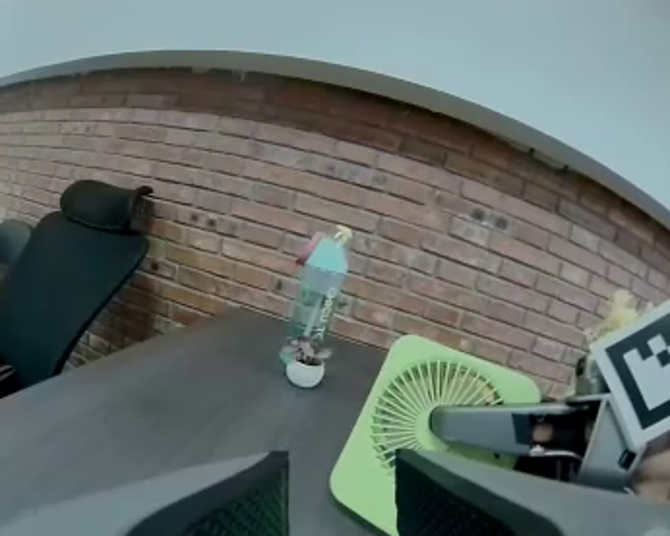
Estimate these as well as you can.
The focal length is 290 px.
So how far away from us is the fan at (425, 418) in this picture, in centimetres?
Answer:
21.1 cm.
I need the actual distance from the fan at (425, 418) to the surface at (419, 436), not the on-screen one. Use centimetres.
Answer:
1.5 cm.
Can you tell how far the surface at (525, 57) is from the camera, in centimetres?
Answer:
61.2 cm.
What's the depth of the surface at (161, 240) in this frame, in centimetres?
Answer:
87.4 cm.
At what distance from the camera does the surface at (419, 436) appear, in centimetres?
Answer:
20.4 cm.
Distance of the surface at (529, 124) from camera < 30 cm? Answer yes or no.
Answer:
No.
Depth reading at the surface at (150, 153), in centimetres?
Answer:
87.9 cm.
